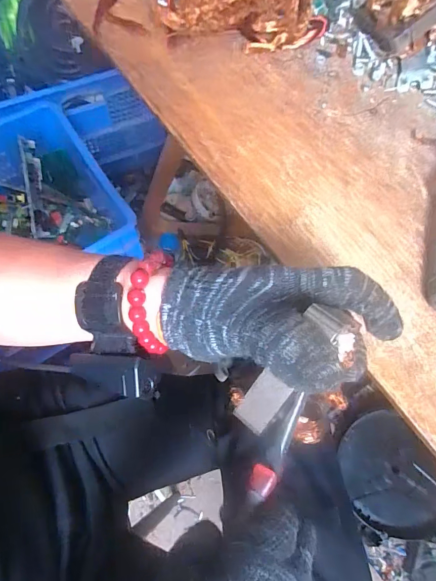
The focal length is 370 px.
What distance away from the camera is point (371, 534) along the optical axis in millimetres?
832

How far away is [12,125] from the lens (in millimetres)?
889

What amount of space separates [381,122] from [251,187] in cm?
15.7

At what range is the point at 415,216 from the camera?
37.4 cm

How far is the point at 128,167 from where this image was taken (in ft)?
3.859

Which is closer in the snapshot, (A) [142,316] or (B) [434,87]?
(A) [142,316]

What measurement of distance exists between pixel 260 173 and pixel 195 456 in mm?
324

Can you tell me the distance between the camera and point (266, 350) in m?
0.187

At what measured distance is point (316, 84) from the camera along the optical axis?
0.435 metres

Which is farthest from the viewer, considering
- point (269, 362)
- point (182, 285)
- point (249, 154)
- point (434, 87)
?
point (434, 87)

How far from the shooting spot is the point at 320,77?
0.439m

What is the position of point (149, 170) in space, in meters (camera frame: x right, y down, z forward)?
(-0.212, -0.346, 1.194)

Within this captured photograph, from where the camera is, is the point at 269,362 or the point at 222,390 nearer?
the point at 269,362

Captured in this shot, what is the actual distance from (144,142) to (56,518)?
102.5 centimetres

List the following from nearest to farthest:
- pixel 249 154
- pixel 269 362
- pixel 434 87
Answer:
pixel 269 362 → pixel 249 154 → pixel 434 87

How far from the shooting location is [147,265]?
0.246m

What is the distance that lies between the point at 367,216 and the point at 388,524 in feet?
2.836

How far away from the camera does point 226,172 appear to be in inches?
15.17

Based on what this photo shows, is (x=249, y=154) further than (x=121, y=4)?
No

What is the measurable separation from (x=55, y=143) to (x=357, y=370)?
2.984 feet

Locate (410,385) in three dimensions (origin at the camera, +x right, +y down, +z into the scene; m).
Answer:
(0.164, 0.084, 0.306)

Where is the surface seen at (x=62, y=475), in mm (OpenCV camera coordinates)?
(-151, 180, 324)

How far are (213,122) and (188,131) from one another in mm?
28
